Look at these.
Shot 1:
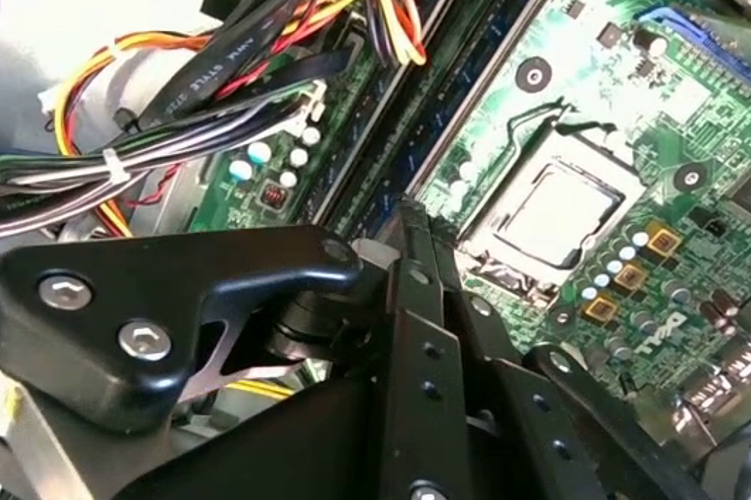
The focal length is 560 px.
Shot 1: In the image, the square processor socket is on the right.
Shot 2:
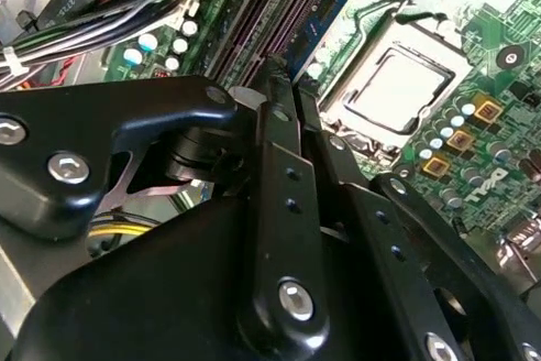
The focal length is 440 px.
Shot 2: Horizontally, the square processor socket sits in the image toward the right.
